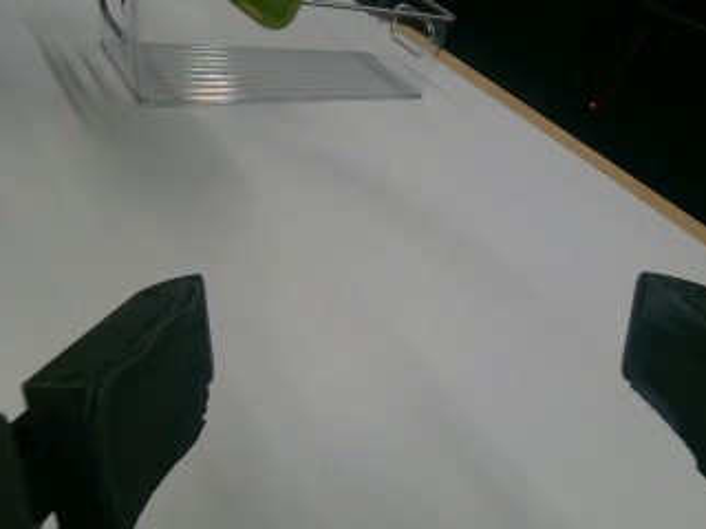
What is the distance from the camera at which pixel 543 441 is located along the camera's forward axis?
19.7 centimetres

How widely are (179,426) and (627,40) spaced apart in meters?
1.940

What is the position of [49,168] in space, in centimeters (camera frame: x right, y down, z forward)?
(-15.0, -4.8, 24.3)

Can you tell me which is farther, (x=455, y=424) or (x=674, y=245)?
(x=674, y=245)

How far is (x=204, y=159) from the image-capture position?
0.283 metres

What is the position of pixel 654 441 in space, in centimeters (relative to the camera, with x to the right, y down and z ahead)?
(13.8, 8.1, 21.2)

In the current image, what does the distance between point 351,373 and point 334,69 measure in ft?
1.029

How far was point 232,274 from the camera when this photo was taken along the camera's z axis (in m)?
0.222

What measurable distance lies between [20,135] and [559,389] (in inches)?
11.81

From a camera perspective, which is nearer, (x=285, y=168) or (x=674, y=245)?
(x=285, y=168)

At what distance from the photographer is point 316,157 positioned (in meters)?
0.318

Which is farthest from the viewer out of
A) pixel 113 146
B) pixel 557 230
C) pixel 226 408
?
pixel 557 230

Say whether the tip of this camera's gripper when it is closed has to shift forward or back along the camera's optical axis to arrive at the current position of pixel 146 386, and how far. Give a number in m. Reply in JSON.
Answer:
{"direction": "back", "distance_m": 0.043}

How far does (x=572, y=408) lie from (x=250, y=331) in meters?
0.149

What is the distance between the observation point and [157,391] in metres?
0.072

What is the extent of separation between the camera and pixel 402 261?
10.28 inches

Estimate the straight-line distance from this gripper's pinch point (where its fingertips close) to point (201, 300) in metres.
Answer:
0.048

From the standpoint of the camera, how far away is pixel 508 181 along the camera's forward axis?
14.44 inches

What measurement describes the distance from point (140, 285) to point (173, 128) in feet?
0.433

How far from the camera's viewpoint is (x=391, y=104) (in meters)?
0.416

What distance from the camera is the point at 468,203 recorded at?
1.067 ft

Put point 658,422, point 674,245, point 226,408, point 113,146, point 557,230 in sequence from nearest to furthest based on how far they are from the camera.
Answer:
point 226,408 → point 658,422 → point 113,146 → point 557,230 → point 674,245

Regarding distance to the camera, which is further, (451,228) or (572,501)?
(451,228)

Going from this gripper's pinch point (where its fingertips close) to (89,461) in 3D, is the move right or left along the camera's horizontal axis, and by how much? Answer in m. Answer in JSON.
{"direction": "left", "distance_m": 0.047}

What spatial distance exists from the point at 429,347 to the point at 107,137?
0.211m

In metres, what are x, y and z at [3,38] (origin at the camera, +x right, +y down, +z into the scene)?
(-0.229, -0.148, 0.324)

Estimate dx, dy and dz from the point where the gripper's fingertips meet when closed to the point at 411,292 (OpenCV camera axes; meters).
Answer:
(0.016, 0.008, 0.133)
